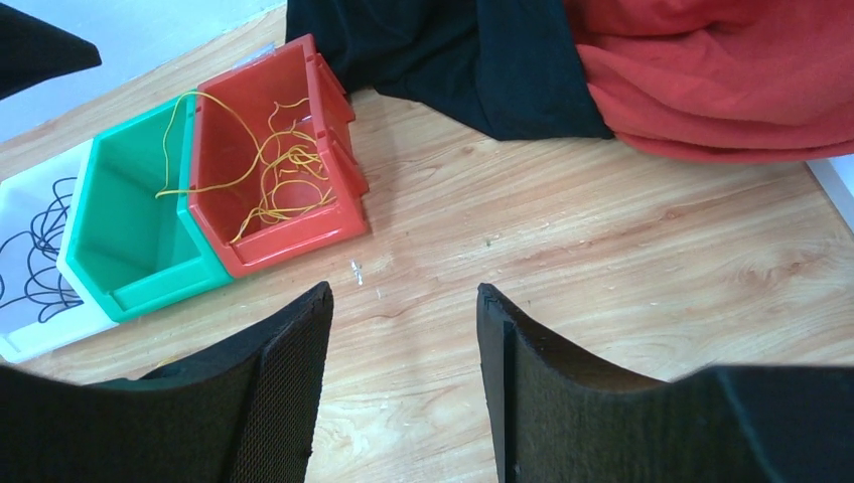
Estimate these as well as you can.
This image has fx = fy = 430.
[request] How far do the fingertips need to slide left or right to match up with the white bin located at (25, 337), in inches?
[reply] 13.8 in to the left, roughly.
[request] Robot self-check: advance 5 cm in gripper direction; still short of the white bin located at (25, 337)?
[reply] Yes
